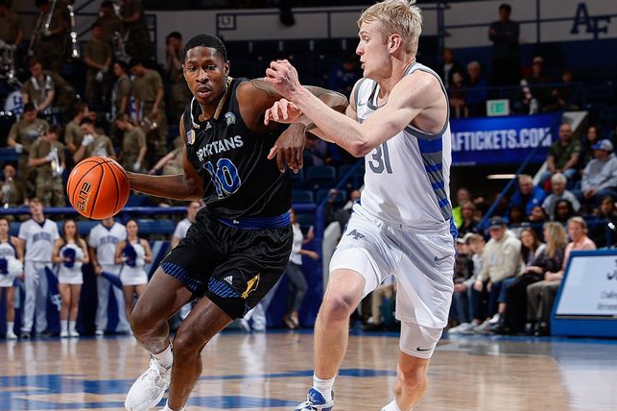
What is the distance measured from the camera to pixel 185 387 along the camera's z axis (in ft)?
18.4

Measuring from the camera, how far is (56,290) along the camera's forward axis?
17331 millimetres

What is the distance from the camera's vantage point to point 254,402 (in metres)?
8.05

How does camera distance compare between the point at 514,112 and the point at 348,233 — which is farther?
the point at 514,112

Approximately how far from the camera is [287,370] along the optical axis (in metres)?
10.8

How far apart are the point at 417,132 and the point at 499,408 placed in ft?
8.73

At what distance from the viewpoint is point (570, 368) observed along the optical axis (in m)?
10.6

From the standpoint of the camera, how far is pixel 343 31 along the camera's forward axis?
24429mm

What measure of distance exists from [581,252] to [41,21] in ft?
38.4

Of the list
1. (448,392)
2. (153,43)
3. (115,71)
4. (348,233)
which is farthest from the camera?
(153,43)

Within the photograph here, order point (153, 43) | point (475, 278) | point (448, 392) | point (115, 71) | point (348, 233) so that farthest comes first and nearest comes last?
1. point (153, 43)
2. point (115, 71)
3. point (475, 278)
4. point (448, 392)
5. point (348, 233)

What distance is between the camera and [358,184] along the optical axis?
20.5m

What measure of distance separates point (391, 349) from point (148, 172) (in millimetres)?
6384

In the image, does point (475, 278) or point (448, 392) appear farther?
point (475, 278)

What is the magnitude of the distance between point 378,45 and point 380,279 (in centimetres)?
115

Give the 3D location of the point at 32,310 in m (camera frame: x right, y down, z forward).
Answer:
(-4.10, 1.56, 17.06)

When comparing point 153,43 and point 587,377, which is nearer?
point 587,377

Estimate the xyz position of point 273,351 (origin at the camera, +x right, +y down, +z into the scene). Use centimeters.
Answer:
(-40, 170, 1336)

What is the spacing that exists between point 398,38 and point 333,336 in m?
1.48

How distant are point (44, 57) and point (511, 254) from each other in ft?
32.4

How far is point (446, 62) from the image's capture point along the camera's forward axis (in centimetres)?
2165

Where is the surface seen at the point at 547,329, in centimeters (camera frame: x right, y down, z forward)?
(317, 165, 1531)

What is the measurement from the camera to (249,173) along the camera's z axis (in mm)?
5910
